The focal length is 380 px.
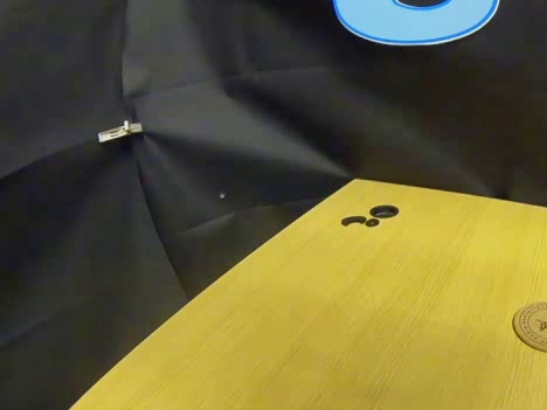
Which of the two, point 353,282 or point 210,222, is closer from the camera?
point 353,282

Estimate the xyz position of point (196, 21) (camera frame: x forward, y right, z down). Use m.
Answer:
(0.732, -0.217, -0.447)

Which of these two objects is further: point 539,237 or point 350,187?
point 350,187

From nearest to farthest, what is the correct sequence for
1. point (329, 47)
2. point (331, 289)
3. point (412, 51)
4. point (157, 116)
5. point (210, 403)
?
point (210, 403)
point (331, 289)
point (412, 51)
point (329, 47)
point (157, 116)

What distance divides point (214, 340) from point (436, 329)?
261mm

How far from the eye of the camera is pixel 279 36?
676mm

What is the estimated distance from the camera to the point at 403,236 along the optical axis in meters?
0.555

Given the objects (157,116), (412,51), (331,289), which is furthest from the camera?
(157,116)

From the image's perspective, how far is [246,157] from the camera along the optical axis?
799 millimetres

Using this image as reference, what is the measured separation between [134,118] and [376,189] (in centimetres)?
56.2

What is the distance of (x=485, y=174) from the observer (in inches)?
23.55

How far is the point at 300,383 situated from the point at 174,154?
613 millimetres

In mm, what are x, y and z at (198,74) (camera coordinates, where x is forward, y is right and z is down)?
(765, -189, -313)

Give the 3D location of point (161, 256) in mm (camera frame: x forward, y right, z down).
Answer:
(859, -272, 121)

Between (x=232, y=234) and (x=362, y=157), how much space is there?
1.129 feet

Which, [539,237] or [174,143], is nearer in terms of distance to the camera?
[539,237]

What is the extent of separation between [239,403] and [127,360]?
178mm

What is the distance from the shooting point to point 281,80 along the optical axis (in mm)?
716

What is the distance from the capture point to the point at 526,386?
0.247 meters

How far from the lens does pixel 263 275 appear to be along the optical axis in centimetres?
52.9

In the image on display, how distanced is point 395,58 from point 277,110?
0.265 meters

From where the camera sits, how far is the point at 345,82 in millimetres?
659

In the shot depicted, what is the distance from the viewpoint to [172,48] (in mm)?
747
